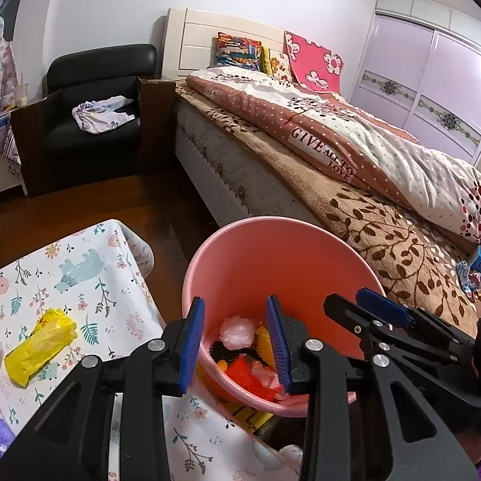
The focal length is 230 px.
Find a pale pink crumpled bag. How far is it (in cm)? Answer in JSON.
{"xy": [236, 333], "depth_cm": 34.3}
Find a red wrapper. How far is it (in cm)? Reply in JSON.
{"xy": [251, 379], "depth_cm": 26.0}
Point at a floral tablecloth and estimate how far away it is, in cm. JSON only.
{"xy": [86, 273], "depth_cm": 20.9}
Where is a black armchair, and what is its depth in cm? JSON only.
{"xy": [94, 96], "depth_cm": 99.8}
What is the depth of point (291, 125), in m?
0.495
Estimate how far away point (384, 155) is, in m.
0.387
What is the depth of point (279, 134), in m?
0.525
